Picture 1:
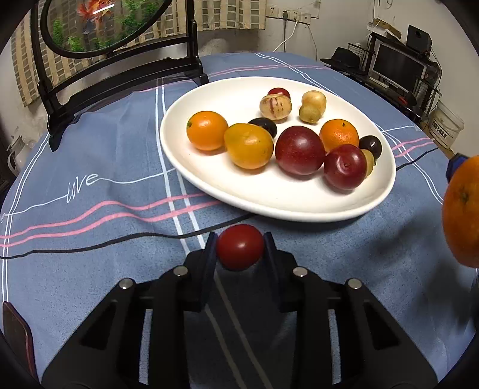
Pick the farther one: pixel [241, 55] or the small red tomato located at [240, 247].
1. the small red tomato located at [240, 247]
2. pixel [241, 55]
2
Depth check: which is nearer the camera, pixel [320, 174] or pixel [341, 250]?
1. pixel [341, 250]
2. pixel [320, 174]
1
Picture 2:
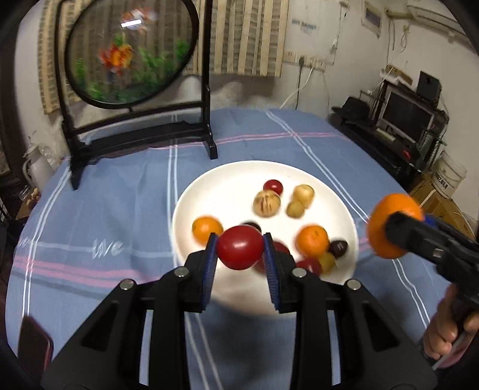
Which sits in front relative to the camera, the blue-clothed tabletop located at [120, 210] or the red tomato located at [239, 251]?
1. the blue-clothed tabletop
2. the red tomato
2
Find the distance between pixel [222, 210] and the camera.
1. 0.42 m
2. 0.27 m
2
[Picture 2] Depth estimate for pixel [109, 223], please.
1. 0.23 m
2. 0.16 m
1
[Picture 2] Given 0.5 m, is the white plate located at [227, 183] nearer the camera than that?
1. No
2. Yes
2
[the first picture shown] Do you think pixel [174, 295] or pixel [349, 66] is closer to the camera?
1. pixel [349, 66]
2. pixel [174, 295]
2
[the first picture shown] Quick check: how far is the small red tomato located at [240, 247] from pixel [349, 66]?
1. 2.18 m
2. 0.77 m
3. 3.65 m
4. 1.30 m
4
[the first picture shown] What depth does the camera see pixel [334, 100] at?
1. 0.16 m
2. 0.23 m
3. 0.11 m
2
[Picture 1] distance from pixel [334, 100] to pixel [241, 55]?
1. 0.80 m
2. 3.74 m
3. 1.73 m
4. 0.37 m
4
